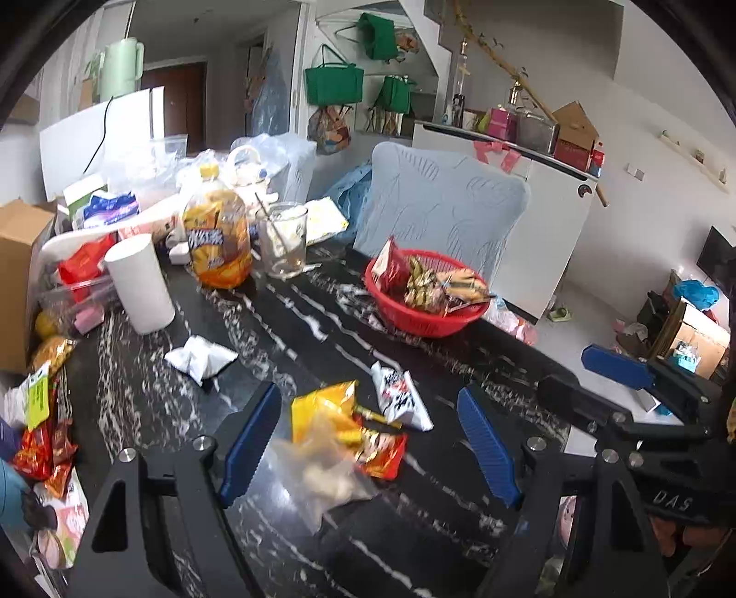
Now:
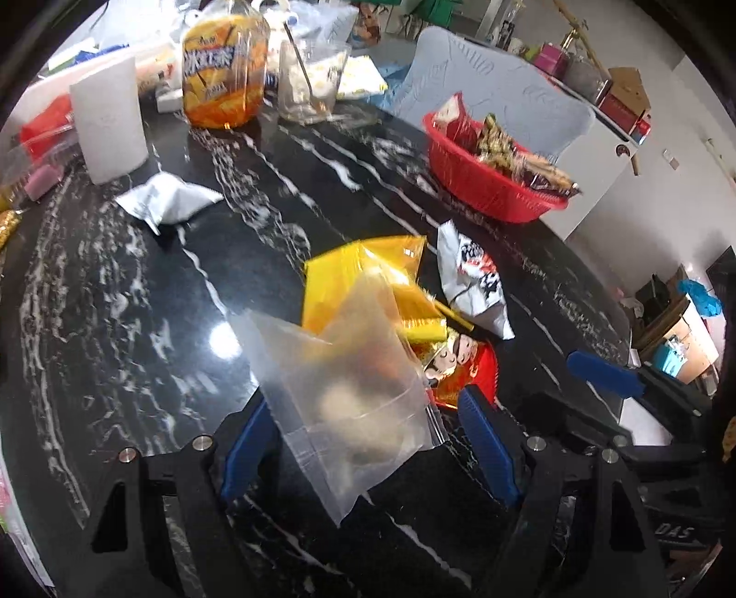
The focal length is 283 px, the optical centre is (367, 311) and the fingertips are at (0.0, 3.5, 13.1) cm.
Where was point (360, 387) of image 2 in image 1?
[321, 466]
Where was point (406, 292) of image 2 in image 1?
[338, 418]
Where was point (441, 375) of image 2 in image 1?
[367, 458]
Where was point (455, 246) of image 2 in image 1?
[380, 379]
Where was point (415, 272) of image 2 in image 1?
[346, 405]
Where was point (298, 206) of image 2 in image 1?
[286, 360]
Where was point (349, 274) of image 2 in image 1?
[310, 411]
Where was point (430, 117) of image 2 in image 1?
[370, 268]
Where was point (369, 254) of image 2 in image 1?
[320, 399]
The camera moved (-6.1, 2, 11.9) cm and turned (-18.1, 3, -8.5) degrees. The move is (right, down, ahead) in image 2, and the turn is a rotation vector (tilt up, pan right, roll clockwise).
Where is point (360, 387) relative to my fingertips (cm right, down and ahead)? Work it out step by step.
In image 1: (321, 466)
Lens distortion: too large to triangulate
Depth ≈ 11.3 cm
Right of the camera = (x - centre x) × depth / focal length = (360 - 367) × 11.3 / 283 = -0.3 cm
Down from the camera = (y - centre y) × depth / focal length = (387 - 311) × 11.3 / 283 = 3.0 cm
Offset = (right, down, depth) - fingertips = (-0.3, 3.0, 11.3) - (0.0, 3.5, 13.1) = (-0.3, -0.5, -1.8) cm
Is that point where the fingertips would close? yes
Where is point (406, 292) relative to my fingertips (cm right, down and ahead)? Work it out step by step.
In image 1: (338, 418)
Lens distortion: small
Without the rotation = (338, 418) rotated by (18.1, -3, 8.5) degrees = (317, 319)
Disparity in x = 317 - 406 = -89 px
Pixels from centre = 317 - 367 = -50 px
Depth = (focal length × move right - pixels from centre × move ahead) / disparity = (283 × (-6.1) - (-50) × 11.9) / (-89) = (-1726.3 - (-595)) / (-89) = -1131.3 / (-89) = 12.7 cm
Right of the camera = (x - centre x) × depth / focal length = (406 - 367) × 12.7 / 283 = 1.8 cm
Down from the camera = (y - centre y) × depth / focal length = (292 - 311) × 12.7 / 283 = -0.9 cm
Offset = (right, down, depth) - fingertips = (1.8, -0.9, 12.7) - (0.0, 3.5, 13.1) = (1.8, -4.4, -0.4) cm
Is that point where the fingertips would close? no
